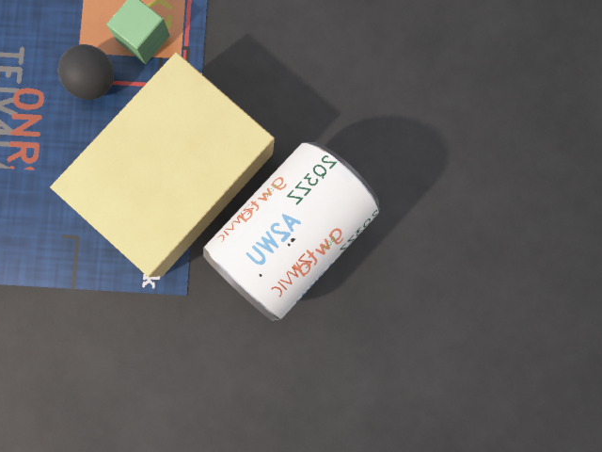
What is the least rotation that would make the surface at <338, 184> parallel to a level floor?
roughly 3 degrees
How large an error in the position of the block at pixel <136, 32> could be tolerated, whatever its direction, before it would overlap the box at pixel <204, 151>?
roughly 32mm
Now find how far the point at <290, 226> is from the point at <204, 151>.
roughly 81mm
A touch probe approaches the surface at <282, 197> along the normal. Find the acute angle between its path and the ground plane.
roughly 59 degrees
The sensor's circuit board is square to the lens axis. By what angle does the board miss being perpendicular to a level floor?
roughly 83 degrees
